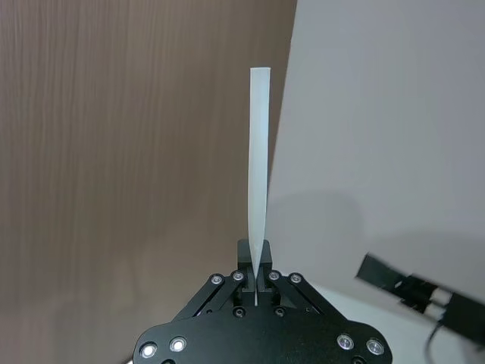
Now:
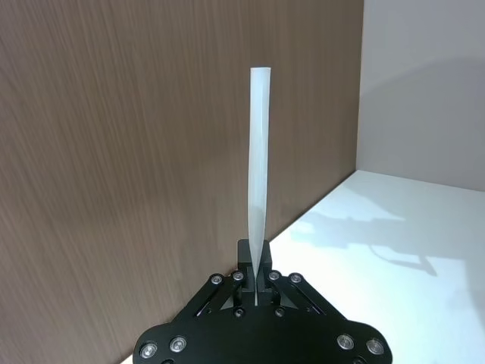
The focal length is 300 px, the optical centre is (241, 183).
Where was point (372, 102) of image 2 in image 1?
[276, 210]
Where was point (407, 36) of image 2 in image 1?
[304, 166]
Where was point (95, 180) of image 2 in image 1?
[12, 273]
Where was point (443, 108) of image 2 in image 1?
[326, 226]
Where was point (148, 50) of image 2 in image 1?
[94, 163]
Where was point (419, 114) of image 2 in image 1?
[310, 226]
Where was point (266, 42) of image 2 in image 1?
[194, 159]
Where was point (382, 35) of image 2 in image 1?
[287, 161]
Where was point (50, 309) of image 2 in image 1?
out of view
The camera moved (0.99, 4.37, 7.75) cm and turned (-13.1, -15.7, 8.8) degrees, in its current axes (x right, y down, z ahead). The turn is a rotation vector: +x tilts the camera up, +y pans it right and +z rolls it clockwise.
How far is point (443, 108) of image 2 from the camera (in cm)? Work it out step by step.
In image 1: (326, 226)
Lens distortion: small
Without the rotation = (326, 226) rotated by (13.1, 15.7, -8.8) degrees = (426, 136)
Disparity in y = 136 - 108 = 28 px
Pixels from centre = 136 - 183 = -47 px
Depth = (focal length * move down - pixels from centre * move ahead) / disparity = (300 * 4.37 - (-47) * 7.75) / 28 = (1311 - (-364.25)) / 28 = 1675.25 / 28 = 59.8 cm
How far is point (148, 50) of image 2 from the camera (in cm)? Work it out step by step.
In image 1: (94, 163)
Lens distortion: small
Without the rotation = (94, 163) rotated by (13.1, 15.7, -8.8) degrees = (177, 113)
Disparity in y = 113 - 50 = 63 px
Pixels from centre = 113 - 183 = -70 px
Depth = (focal length * move down - pixels from centre * move ahead) / disparity = (300 * 4.37 - (-70) * 7.75) / 63 = (1311 - (-542.5)) / 63 = 1853.5 / 63 = 29.4 cm
